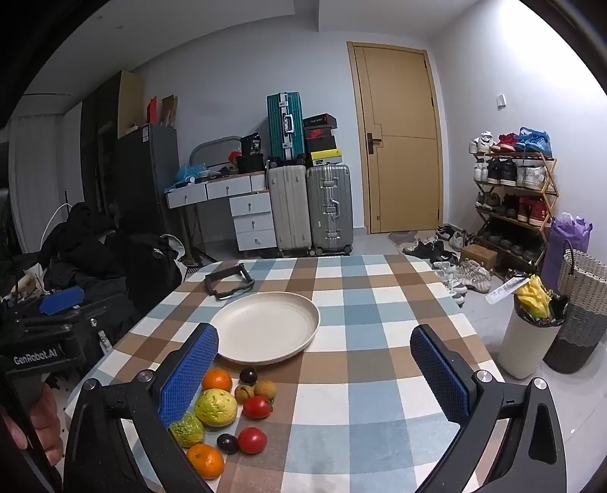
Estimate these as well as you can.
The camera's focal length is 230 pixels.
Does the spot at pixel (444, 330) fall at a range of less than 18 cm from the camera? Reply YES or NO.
NO.
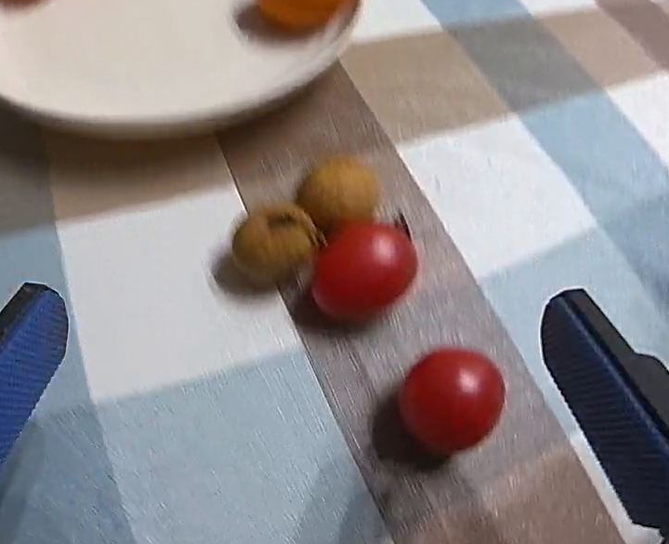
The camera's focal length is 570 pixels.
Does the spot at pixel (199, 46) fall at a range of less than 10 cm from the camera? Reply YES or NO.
NO.
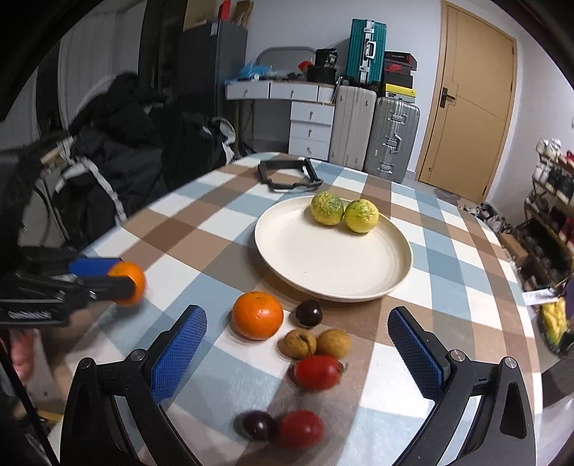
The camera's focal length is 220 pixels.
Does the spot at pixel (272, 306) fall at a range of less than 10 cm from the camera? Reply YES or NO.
NO.
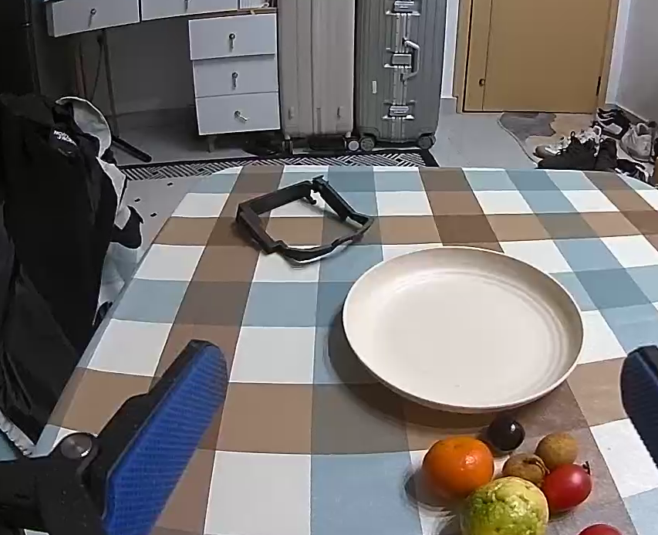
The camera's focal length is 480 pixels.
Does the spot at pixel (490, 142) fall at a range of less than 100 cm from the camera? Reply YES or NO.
NO.
